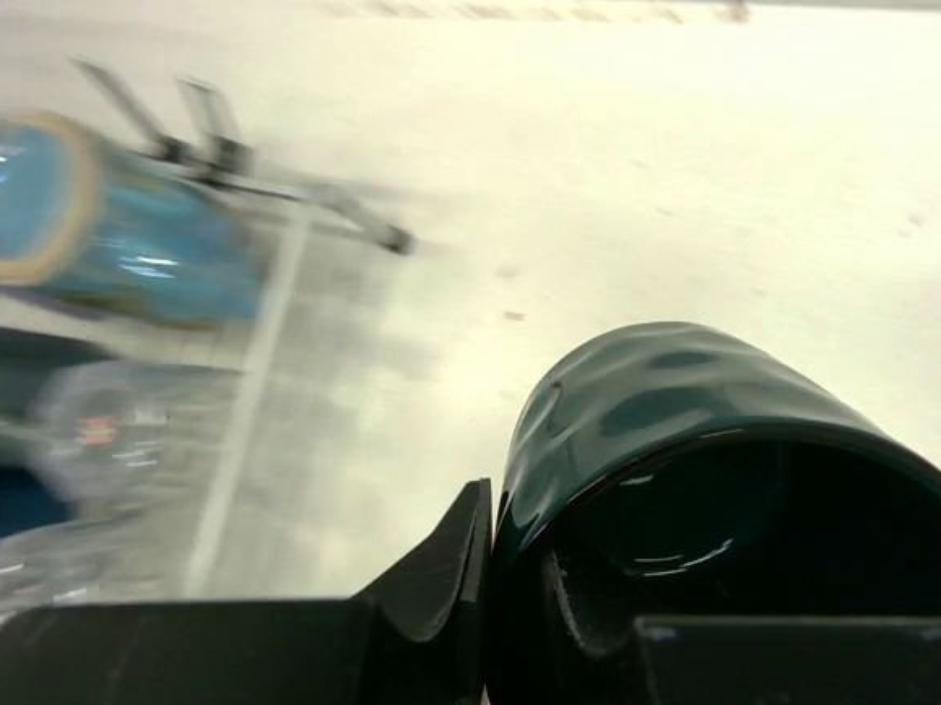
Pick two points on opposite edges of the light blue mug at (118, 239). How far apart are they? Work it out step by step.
Physical size ≈ 7.8 cm
Edges: (105, 310), (134, 153)
Size in pixels = √((134 − 105)² + (310 − 153)²) = 160 px
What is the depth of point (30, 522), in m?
0.371
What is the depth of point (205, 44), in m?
0.470
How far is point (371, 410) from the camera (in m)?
0.404
